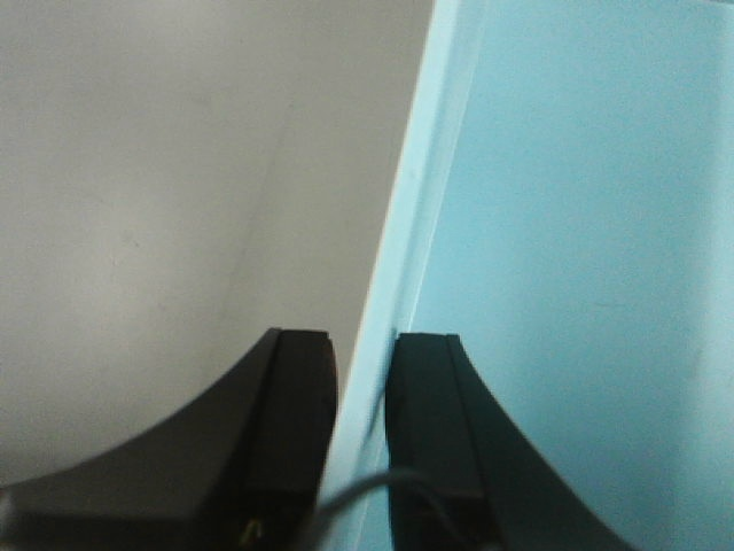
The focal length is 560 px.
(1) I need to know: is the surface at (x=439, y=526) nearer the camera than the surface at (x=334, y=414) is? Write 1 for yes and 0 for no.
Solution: 1
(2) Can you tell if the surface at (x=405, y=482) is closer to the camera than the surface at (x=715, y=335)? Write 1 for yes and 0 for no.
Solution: 1
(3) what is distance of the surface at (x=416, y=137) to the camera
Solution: Approx. 130 mm
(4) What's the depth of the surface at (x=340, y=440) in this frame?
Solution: Approx. 91 mm
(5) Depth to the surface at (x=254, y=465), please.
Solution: Approx. 79 mm
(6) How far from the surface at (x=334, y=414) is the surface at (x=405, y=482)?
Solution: Approx. 24 mm
